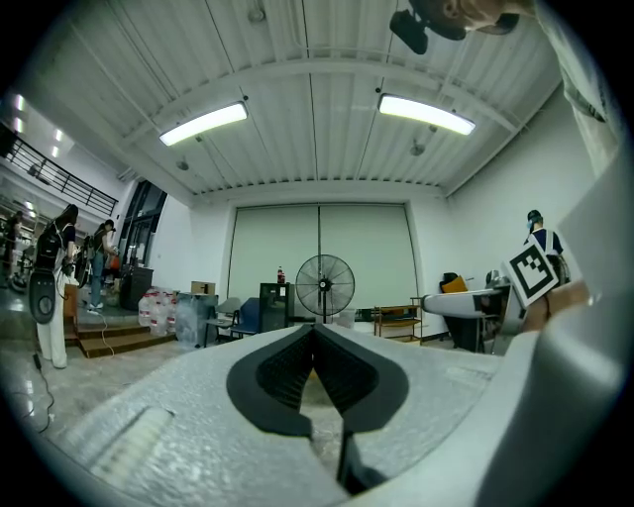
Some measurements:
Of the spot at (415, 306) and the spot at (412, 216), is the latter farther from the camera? yes
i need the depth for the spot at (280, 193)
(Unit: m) 2.68 metres
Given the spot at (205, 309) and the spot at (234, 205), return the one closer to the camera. the spot at (205, 309)
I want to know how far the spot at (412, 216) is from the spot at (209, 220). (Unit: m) 4.08 metres
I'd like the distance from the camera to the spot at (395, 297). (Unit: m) 2.38 metres
